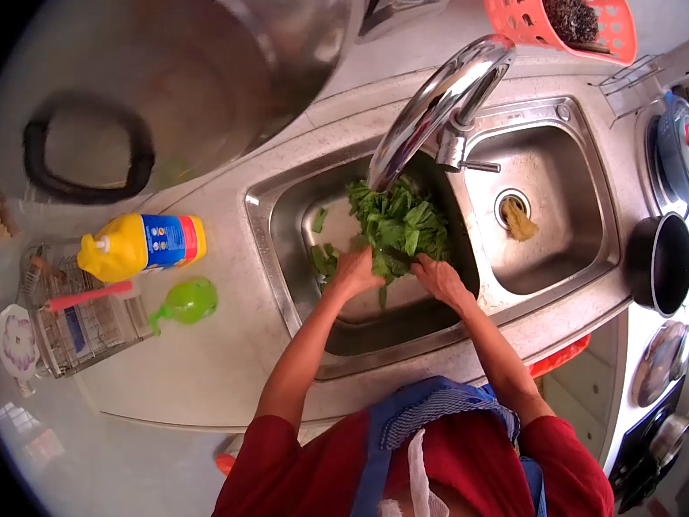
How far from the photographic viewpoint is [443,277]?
430 millimetres

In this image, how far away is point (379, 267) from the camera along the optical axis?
19.69 inches

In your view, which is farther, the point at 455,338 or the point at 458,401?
the point at 455,338

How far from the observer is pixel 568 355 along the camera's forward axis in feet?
1.680

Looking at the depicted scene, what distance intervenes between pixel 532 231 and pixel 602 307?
265mm

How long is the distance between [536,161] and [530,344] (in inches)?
18.38

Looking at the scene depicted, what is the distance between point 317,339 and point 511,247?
52.2cm

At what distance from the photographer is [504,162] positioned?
578 millimetres

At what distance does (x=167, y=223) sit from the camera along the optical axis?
0.402 m

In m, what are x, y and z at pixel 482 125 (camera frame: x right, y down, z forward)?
(0.258, -0.256, 0.425)

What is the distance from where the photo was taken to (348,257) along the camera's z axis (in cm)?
48.4

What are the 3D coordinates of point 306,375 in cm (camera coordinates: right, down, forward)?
(-6.1, 17.6, 38.4)

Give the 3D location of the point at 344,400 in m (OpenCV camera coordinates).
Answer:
(-0.006, 0.283, 0.489)

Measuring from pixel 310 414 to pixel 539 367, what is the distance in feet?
1.930

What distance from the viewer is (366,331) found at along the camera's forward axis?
575 mm

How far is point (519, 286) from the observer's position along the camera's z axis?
1.919 ft

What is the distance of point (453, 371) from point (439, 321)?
130 mm

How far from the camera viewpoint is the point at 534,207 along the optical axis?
1.887 feet

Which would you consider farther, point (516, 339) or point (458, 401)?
point (516, 339)

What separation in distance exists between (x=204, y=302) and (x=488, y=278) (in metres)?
0.550
